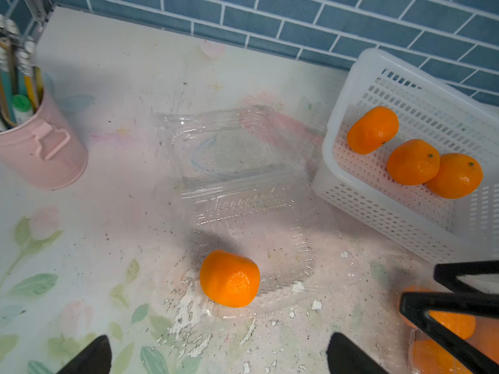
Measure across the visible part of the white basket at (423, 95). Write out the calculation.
Real size ≈ 25.5 cm
Edge pixels: (407, 249), (474, 100)
Apparent size = √((474 - 407)² + (249 - 100)²) = 163 px
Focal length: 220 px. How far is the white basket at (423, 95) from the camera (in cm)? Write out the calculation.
Distance = focal length · real size / apparent size = 220 · 25.5 / 163 = 34.4 cm
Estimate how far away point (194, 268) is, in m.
0.318
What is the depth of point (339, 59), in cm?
51.7
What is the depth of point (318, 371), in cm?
29.8
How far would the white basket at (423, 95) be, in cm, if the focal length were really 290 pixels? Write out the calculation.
Distance = focal length · real size / apparent size = 290 · 25.5 / 163 = 45.4 cm
